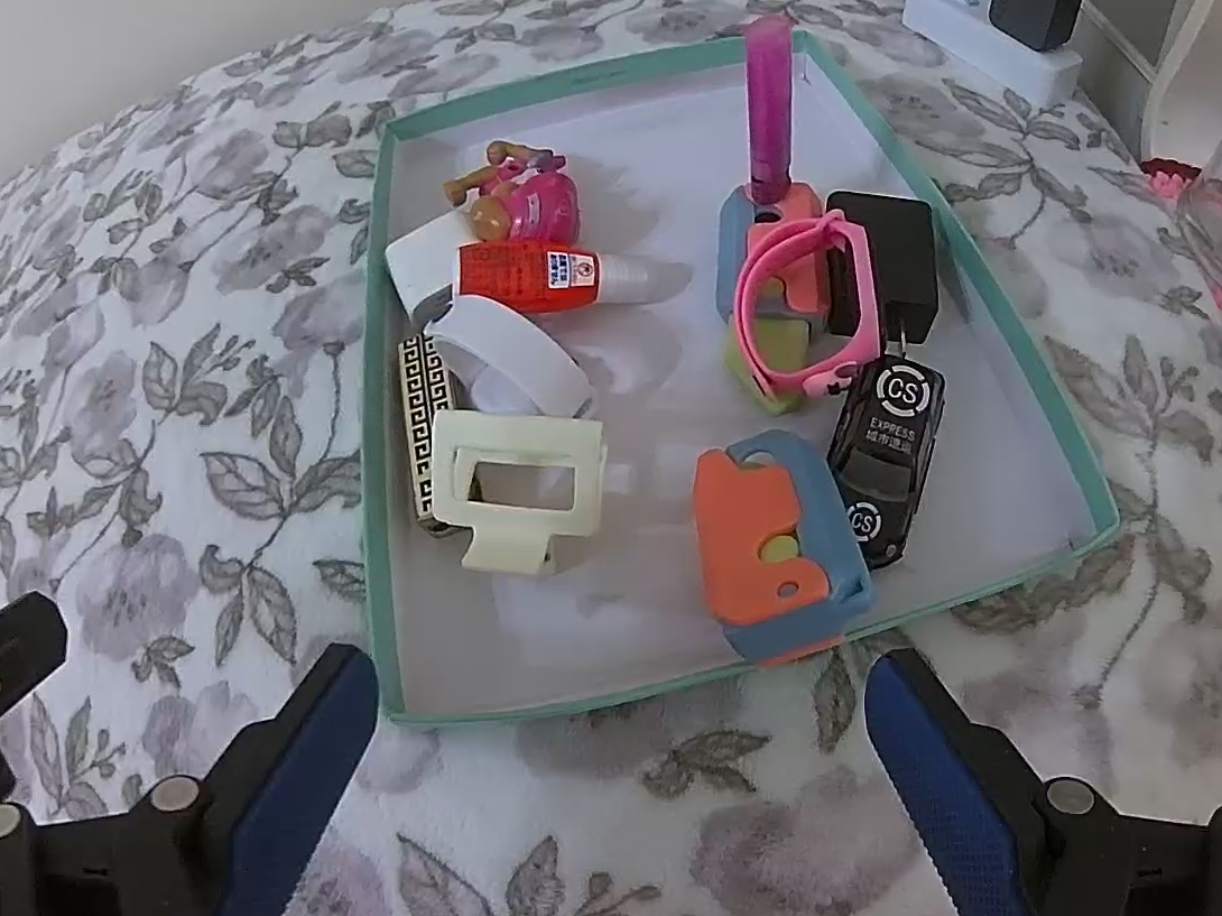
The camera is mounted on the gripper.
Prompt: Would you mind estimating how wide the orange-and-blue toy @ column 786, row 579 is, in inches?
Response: 1.6

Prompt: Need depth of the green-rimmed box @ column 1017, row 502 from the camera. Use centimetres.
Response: 21.1

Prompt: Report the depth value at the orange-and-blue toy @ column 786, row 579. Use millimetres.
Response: 162

